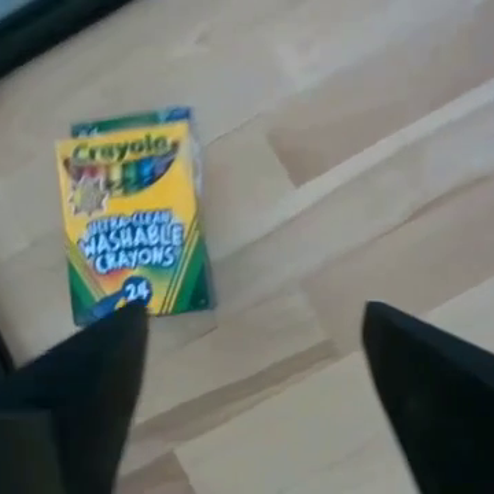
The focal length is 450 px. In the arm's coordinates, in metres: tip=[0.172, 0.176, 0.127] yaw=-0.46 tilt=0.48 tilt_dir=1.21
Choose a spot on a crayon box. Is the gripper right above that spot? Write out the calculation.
Crayon box: pixel (131, 214)
Where the gripper would land: (245, 318)
Gap right in the image ≈ -0.057 m
Gap up in the image ≈ 0.053 m
Image right, in the arm's axes = (cos(yaw), sin(yaw)) = (cos(-0.46), sin(-0.46)) = (0.896, -0.444)
Image up, in the arm's axes = (-sin(yaw), cos(yaw)) = (0.444, 0.896)
Move = gap right × image right + gap up × image up = -0.057 × (0.896, -0.444) + 0.053 × (0.444, 0.896) = (-0.028, 0.073) m
Goal = tip + move = (0.172, 0.176) + (-0.028, 0.073) = (0.144, 0.249) m
Length of the move = √((-0.028)² + 0.073²) = 0.078 m
Lined up (within 0.02 m)? 0.078 ≥ 0.02, so no
